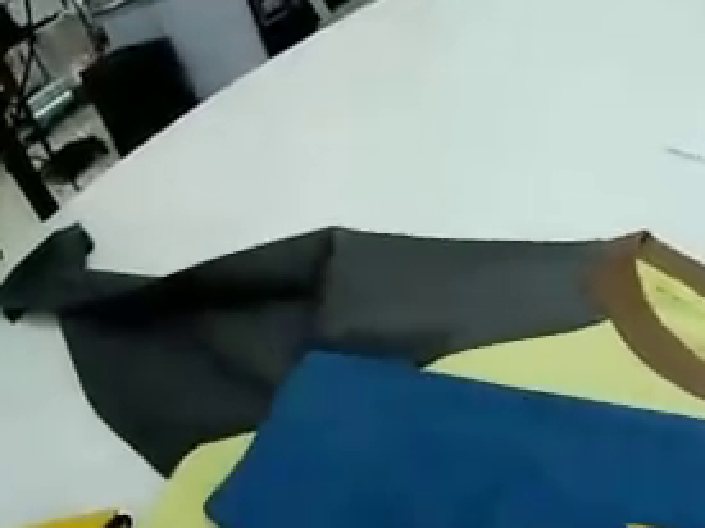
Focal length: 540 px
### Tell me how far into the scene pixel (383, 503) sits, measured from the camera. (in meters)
0.168 m, roughly.

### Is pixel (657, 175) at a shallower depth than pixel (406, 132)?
yes

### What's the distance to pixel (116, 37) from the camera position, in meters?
Looks like 2.305 m.

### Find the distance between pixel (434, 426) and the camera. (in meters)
Its depth is about 0.186 m.

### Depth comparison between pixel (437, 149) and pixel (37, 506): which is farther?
The more distant is pixel (437, 149).

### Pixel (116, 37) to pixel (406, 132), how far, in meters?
The distance is about 2.493 m.

